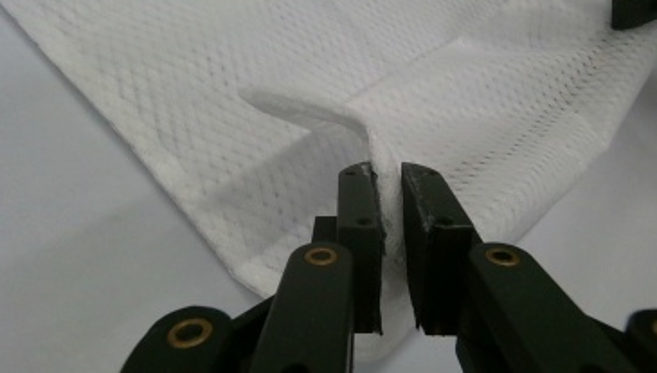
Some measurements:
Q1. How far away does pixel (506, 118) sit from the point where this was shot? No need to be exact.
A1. Depth: 20 centimetres.

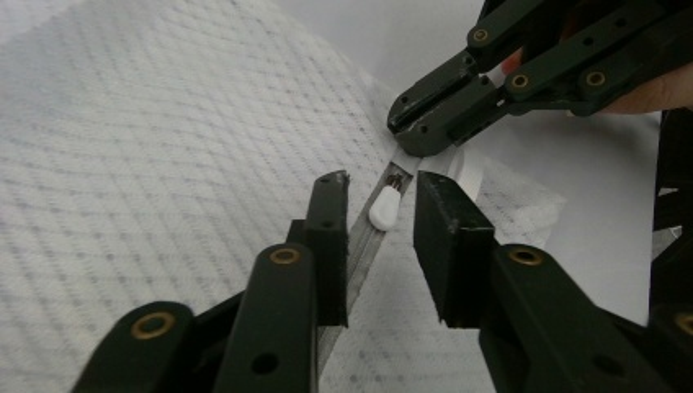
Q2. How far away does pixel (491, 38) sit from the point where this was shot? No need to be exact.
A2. Depth: 13 centimetres.

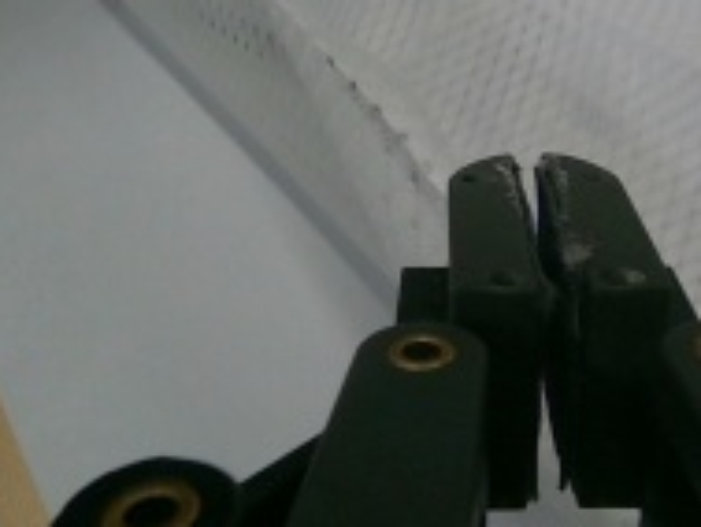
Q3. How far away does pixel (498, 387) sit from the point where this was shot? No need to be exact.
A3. Depth: 8 centimetres.

